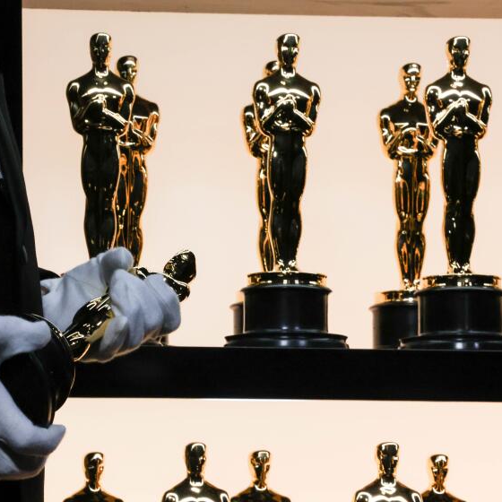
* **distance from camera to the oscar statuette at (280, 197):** 2.20 metres.
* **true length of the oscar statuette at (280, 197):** 0.38 metres.
